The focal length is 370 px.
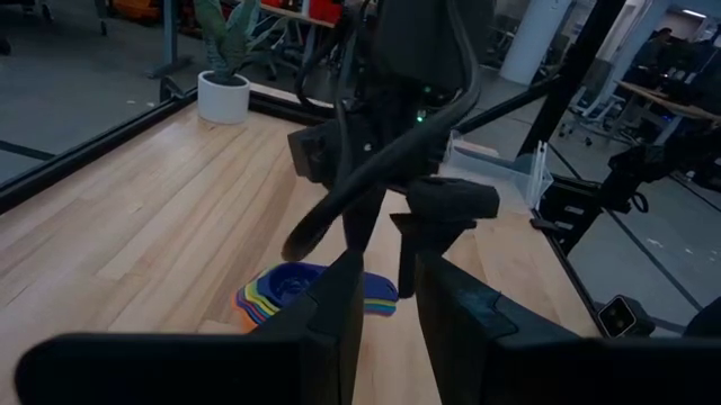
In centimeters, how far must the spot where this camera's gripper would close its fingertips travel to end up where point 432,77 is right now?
12.5

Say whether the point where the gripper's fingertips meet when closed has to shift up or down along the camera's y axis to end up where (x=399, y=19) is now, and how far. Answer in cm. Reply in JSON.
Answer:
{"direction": "up", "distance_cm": 11.4}

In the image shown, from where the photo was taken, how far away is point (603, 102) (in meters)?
4.674

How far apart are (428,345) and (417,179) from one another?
154 millimetres

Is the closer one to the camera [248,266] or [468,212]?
[468,212]

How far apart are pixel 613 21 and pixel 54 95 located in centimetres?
283.5

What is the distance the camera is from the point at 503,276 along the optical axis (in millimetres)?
525

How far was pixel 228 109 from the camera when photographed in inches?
27.09

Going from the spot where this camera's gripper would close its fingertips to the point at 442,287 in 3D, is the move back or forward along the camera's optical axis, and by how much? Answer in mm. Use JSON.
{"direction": "back", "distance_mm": 26}

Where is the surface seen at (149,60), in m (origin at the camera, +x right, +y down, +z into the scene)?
(-1.816, -1.245, 3.075)

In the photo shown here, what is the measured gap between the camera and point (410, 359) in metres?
0.368

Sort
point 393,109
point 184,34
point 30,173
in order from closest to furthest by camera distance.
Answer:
point 393,109
point 30,173
point 184,34

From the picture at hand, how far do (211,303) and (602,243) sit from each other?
113.84 inches

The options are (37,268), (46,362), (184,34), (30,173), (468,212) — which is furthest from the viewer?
(184,34)

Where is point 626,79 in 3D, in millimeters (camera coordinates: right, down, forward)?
(3315, -1594, 4524)

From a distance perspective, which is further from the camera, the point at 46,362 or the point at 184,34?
the point at 184,34

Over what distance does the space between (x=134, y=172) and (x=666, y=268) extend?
3.169 m

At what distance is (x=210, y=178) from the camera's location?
0.540 meters

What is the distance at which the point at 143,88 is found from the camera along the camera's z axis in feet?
8.573

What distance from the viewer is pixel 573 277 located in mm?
569

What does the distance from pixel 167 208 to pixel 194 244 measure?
78 mm

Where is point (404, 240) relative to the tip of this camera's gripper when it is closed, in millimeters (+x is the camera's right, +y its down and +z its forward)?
(19, 5, 144)

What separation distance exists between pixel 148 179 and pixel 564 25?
5443 mm

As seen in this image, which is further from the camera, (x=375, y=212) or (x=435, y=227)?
(x=375, y=212)

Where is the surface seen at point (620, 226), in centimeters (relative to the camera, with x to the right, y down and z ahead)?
(206.0, 16.4, 289.0)

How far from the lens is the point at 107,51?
117.69 inches

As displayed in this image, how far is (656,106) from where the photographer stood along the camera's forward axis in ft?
14.201
